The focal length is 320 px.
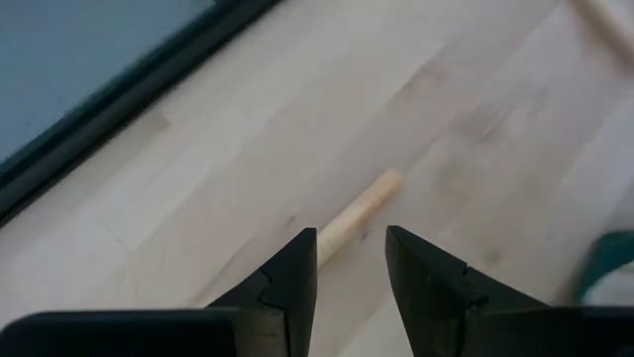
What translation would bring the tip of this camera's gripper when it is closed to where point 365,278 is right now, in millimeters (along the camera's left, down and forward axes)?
(-21, 46, 106)

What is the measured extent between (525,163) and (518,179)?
0.051ft

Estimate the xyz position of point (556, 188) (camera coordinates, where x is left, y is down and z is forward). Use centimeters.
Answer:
(-18.4, 0.6, 24.7)

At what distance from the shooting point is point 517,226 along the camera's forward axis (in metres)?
0.24

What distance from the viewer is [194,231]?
0.21m

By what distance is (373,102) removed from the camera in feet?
0.79

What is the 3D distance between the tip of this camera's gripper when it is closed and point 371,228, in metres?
0.12

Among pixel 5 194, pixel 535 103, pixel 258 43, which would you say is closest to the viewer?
pixel 5 194

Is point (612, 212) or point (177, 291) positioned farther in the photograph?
point (612, 212)

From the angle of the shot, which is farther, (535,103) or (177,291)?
(535,103)

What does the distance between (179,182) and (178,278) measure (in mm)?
61

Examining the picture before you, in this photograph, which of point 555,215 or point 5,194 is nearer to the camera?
point 5,194

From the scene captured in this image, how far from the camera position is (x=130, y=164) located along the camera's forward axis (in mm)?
208

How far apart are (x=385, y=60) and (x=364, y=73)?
0.02 meters

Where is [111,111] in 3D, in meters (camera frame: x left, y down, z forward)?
(0.131, -0.044, 0.201)

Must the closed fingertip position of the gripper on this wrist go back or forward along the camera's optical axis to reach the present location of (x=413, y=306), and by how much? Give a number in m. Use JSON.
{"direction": "back", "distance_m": 0.027}

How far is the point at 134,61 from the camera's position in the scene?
0.20 meters

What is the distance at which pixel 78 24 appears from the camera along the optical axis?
0.726ft

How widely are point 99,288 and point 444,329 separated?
20.6 centimetres

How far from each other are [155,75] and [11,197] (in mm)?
110

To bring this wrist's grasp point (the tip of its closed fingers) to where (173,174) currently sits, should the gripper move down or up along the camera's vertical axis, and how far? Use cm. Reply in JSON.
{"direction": "up", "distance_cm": 2.4}

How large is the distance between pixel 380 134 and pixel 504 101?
0.11 meters

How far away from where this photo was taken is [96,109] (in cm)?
19.7

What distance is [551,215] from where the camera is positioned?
0.24 meters

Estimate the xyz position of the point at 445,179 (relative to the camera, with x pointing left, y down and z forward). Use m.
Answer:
(-0.093, -0.001, 0.236)

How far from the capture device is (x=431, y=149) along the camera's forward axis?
9.41 inches

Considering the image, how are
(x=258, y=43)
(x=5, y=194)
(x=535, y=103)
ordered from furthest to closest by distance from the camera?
(x=535, y=103)
(x=258, y=43)
(x=5, y=194)
